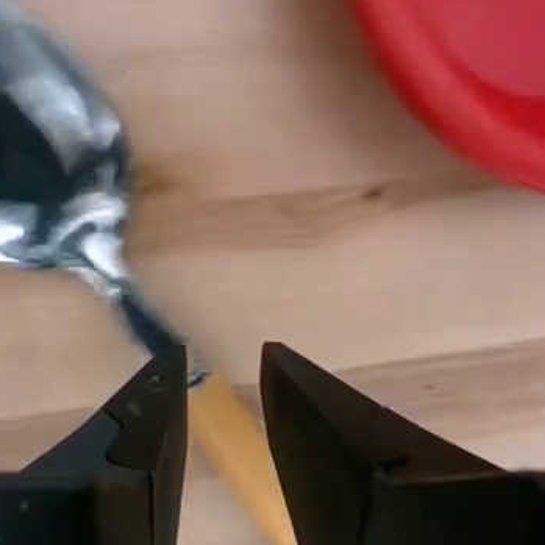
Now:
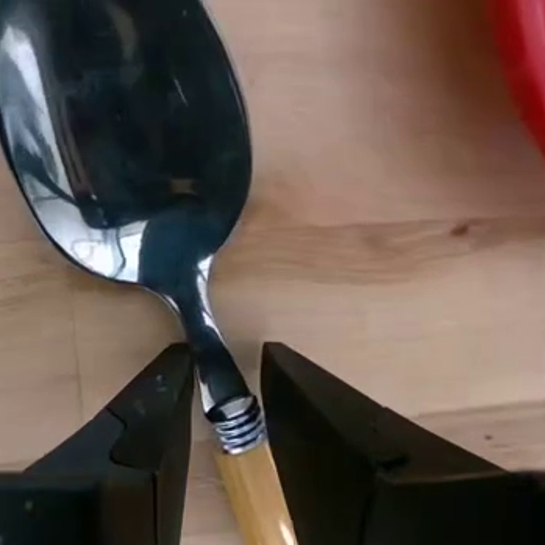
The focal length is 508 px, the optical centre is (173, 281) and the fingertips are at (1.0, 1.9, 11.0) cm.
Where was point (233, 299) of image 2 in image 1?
[159, 267]
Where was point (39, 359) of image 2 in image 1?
out of view
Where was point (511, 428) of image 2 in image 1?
[449, 378]
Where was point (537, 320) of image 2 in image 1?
[461, 274]
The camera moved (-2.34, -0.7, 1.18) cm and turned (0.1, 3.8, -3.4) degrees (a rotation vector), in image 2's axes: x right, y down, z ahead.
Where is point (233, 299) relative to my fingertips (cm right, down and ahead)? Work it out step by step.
Match in image 1: (159, 267)
Lens distortion: small
Without the rotation = (159, 267) rotated by (-0.1, -3.8, 3.4) degrees = (126, 266)
Shift in x = 126 − 233 = -107 px
Pixels from centre = 126 − 173 = -47 px
Depth = (focal length × move right − pixels from centre × move ahead) ÷ shift = (508 × (-2.34) − (-47) × 1.18) ÷ (-107) = (-1188.72 − (-55.46)) ÷ (-107) = -1133.26 ÷ (-107) = 10.6 cm
Right of the camera = (x − centre x) × depth ÷ focal length = (233 − 173) × 10.6 ÷ 508 = 1.3 cm
Down from the camera = (y − centre y) × depth ÷ focal length = (299 − 281) × 10.6 ÷ 508 = 0.4 cm
From the fingertips = (right, down, depth) − fingertips = (1.3, 0.4, 10.6) − (1.0, 1.9, 11.0) = (0.3, -1.5, -0.4) cm
If I closed now, would that point be between the fingertips? maybe
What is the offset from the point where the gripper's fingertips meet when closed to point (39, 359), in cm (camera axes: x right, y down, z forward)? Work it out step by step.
Match in image 1: out of view, so can't triangulate
Estimated depth ≈ 10.9 cm
Right of the camera = (x − centre x) × depth ÷ focal length = (39 − 173) × 10.9 ÷ 508 = -2.9 cm
Down from the camera = (y − centre y) × depth ÷ focal length = (359 − 281) × 10.9 ÷ 508 = 1.7 cm
From the fingertips = (right, down, depth) − fingertips = (-2.9, 1.7, 10.9) − (1.0, 1.9, 11.0) = (-3.9, -0.2, -0.1) cm
If I closed now, would that point be between the fingertips? maybe
